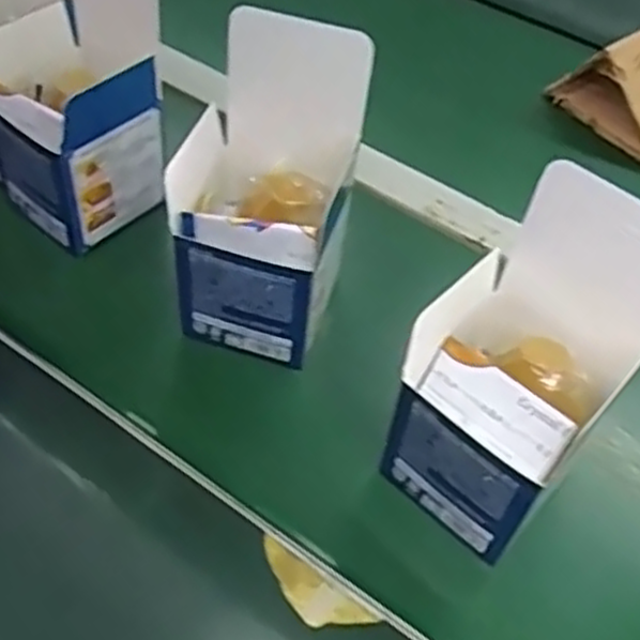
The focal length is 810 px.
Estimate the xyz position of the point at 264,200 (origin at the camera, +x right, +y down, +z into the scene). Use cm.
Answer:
(-3.2, -6.9, 46.2)

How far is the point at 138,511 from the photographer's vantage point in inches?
16.57

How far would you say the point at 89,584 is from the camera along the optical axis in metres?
0.417

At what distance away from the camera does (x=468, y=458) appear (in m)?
0.392

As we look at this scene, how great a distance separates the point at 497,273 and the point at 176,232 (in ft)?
0.574

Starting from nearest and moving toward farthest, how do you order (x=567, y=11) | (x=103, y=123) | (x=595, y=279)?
1. (x=595, y=279)
2. (x=103, y=123)
3. (x=567, y=11)

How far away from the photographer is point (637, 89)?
0.626 meters

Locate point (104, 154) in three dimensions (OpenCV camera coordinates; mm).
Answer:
(-136, -105, 505)

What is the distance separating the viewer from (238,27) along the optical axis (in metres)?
0.429

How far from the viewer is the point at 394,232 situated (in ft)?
1.881

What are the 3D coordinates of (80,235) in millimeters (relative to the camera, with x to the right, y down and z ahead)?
(-158, -56, 533)

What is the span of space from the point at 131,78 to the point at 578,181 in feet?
0.904

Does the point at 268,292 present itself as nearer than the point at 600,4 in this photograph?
Yes

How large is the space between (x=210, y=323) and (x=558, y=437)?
0.712 ft

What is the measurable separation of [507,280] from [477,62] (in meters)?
0.347

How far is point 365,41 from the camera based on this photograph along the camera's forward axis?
0.423 metres

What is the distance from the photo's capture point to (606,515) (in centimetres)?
46.5

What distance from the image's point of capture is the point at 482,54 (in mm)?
703

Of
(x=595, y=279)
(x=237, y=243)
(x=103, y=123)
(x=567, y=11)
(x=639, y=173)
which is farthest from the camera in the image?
(x=567, y=11)

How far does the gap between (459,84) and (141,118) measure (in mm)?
309

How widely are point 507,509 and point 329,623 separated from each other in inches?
4.09

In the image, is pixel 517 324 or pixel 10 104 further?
pixel 10 104

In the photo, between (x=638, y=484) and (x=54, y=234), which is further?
(x=54, y=234)
